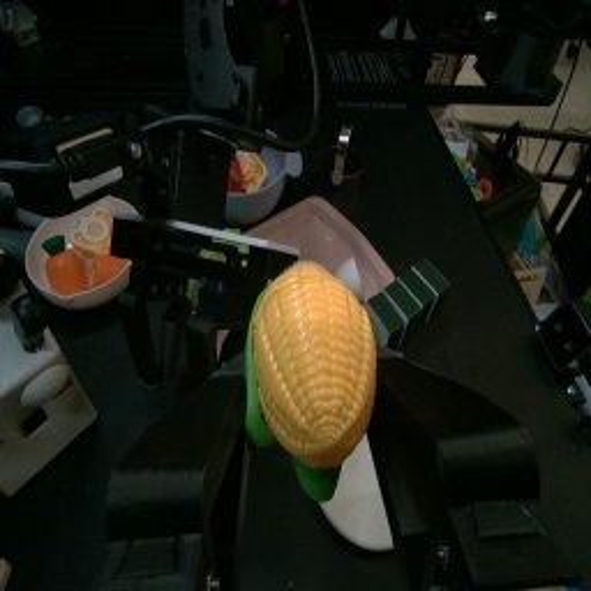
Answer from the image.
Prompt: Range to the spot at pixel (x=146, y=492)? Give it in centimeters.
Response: Looking through the camera, the spot at pixel (x=146, y=492) is about 6.9cm away.

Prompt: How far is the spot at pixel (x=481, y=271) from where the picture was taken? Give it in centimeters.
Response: The distance between the lens and the spot at pixel (x=481, y=271) is 40.8cm.

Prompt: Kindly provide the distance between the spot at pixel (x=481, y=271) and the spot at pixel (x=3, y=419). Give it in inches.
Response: From the spot at pixel (x=481, y=271) to the spot at pixel (x=3, y=419) it is 17.6in.

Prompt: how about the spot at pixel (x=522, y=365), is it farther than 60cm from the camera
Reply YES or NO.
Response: NO

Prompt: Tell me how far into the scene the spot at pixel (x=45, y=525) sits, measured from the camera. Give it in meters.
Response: The spot at pixel (x=45, y=525) appears at a camera distance of 0.250m.

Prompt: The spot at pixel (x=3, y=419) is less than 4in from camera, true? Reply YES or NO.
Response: NO

